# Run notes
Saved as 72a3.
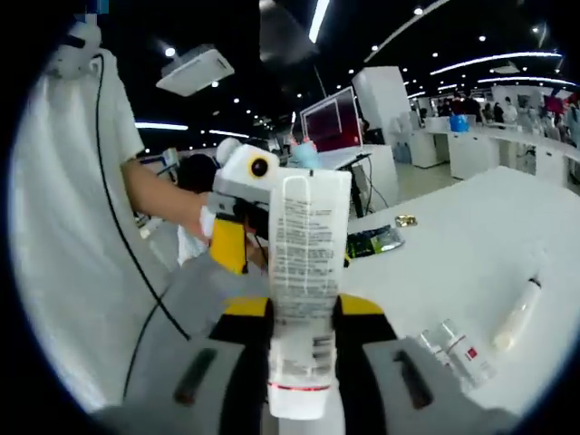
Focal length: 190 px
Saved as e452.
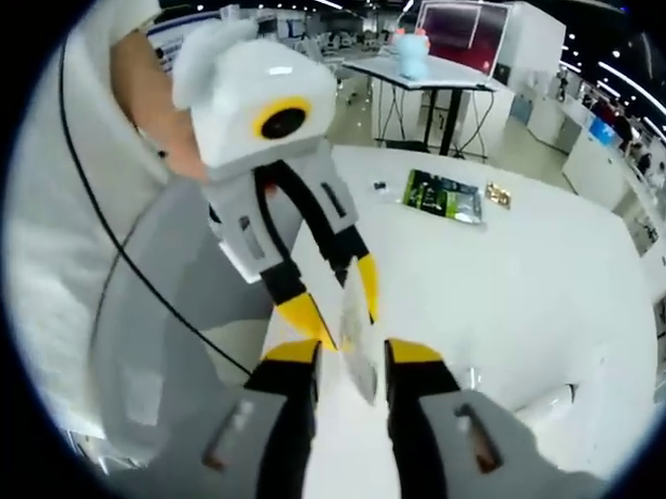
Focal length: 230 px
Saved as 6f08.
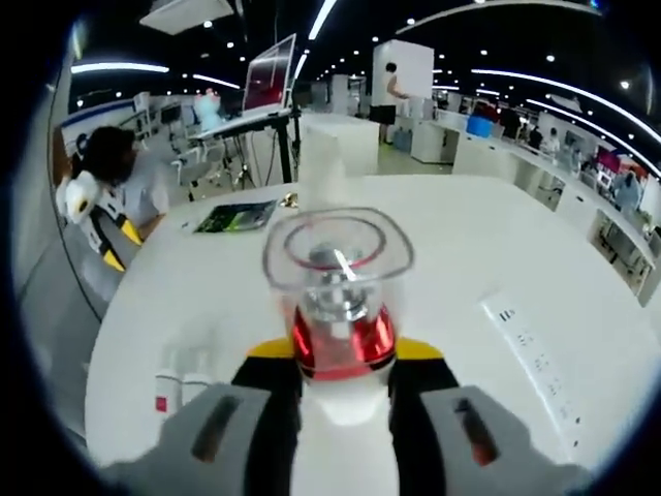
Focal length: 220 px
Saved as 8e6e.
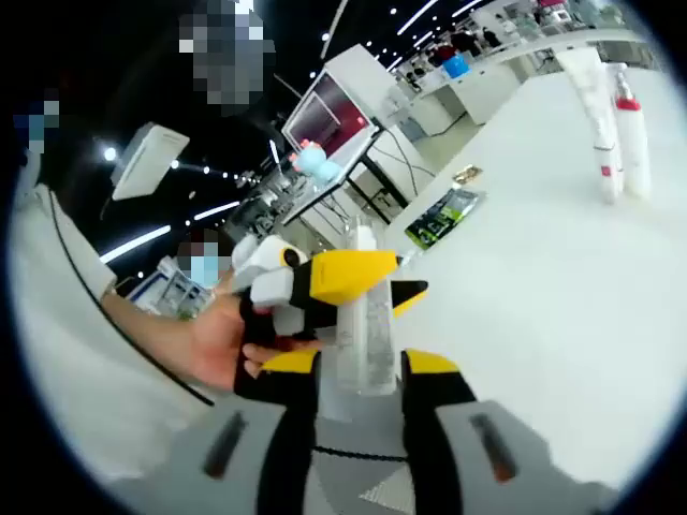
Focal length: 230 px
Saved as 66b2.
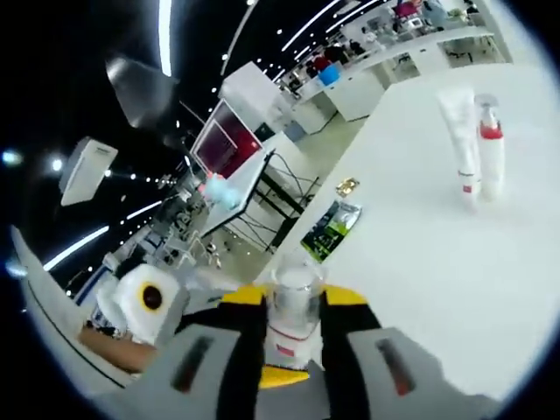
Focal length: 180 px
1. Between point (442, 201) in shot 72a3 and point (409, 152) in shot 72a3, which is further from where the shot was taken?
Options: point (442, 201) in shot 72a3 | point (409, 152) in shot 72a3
point (409, 152) in shot 72a3
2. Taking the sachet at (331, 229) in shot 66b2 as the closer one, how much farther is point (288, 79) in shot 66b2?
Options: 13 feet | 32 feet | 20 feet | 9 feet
13 feet
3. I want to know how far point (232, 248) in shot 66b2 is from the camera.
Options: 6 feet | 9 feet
9 feet
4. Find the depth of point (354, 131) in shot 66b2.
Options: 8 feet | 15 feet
8 feet
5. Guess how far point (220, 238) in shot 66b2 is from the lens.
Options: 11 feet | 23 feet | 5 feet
11 feet
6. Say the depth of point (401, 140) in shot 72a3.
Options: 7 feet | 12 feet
12 feet
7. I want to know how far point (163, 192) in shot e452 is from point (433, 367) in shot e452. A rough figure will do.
1 foot
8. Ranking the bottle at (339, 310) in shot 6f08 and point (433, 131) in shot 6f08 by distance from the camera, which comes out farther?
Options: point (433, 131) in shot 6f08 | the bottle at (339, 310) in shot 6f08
point (433, 131) in shot 6f08
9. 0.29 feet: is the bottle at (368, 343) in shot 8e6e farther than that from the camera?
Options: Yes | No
Yes
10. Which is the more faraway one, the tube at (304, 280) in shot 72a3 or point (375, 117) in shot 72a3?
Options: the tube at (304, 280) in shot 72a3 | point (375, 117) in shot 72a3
point (375, 117) in shot 72a3
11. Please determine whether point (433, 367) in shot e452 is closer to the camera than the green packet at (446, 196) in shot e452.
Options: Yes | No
Yes
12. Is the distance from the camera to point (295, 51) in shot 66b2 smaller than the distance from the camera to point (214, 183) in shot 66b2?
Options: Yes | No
No
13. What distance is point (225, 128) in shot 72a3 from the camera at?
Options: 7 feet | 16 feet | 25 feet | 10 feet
16 feet
